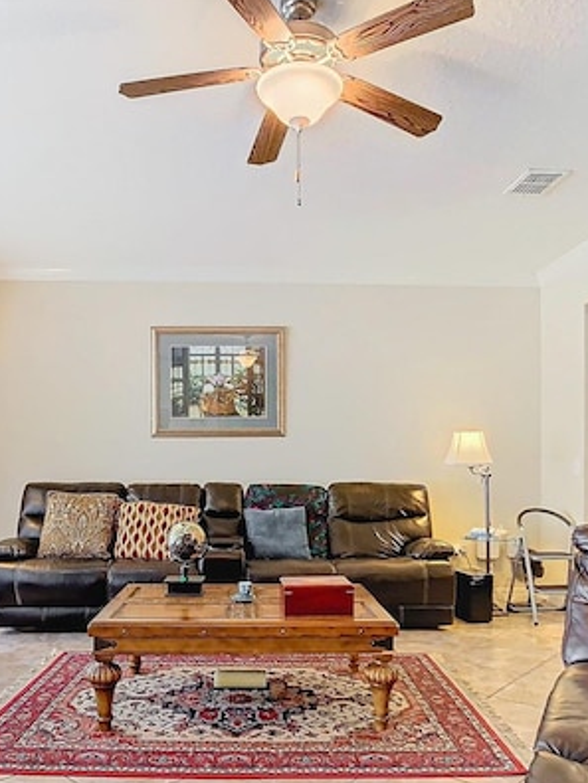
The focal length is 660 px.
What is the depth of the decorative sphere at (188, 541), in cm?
314.5
